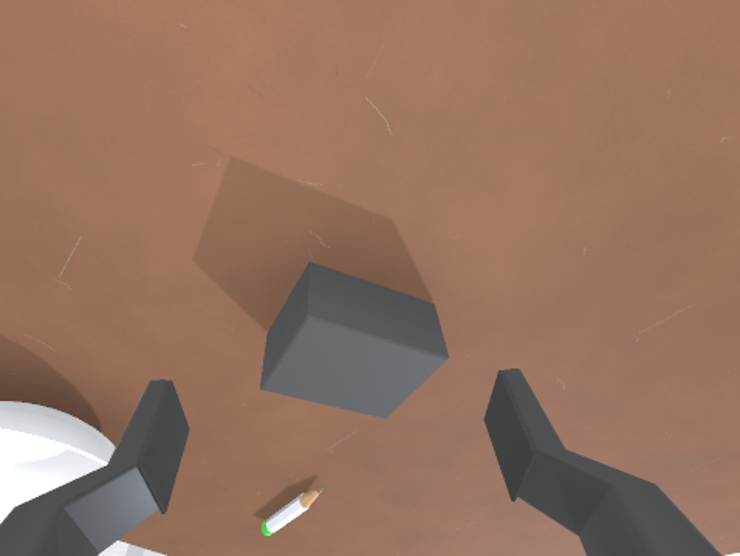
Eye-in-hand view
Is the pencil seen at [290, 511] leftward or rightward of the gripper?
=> Left.
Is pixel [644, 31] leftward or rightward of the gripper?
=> Right.
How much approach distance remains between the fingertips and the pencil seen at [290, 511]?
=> About 3.1 inches.
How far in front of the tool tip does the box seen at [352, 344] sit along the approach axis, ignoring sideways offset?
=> About 1.5 inches.
